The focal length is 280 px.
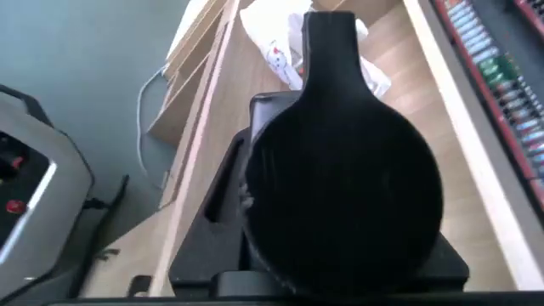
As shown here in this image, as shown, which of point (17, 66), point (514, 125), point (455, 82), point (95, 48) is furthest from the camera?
point (95, 48)

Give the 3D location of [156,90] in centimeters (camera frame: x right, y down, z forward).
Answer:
(-53.2, -28.0, 128.0)

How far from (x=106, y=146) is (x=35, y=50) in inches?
16.35

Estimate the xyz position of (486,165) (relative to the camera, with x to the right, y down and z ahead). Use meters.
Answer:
(0.309, 0.021, 0.394)

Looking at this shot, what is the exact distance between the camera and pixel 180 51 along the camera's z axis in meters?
1.183

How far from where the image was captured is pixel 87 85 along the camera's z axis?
1057 mm

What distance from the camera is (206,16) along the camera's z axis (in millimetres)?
1054

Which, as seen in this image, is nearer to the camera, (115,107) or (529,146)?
(529,146)

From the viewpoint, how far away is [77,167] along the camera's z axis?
0.742 meters

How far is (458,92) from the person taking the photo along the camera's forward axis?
18.75 inches

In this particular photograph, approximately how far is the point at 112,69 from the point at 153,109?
225 millimetres

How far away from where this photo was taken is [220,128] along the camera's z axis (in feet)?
1.457

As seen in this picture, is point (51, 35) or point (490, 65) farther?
point (51, 35)

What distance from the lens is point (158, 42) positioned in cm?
138.4

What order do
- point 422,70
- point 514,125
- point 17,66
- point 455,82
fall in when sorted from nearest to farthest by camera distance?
1. point 455,82
2. point 514,125
3. point 422,70
4. point 17,66

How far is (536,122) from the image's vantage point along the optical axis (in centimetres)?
58.5

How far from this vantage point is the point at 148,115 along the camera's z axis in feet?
3.941

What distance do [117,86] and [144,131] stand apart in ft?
0.710

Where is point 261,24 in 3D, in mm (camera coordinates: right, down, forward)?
(-21, -262, 571)

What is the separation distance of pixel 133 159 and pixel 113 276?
59.6 cm

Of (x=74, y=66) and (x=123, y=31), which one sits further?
(x=123, y=31)

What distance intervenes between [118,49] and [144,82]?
175 mm

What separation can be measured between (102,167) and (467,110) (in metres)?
1.079
